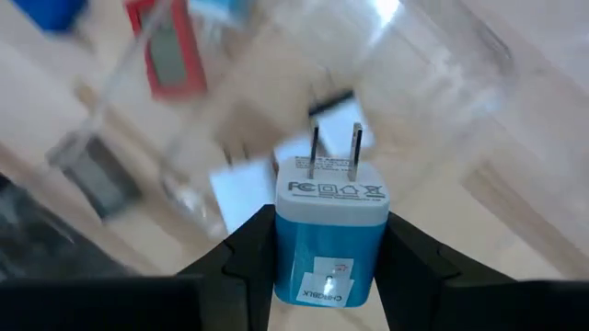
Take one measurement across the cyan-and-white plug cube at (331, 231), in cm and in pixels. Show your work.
Physical size ≈ 4.6 cm
Edges: (331, 306), (332, 157)
Size in pixels = √((332 - 331)² + (306 - 157)²) = 149 px
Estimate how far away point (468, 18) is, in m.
0.176
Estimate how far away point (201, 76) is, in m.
0.201
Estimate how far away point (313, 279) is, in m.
0.084
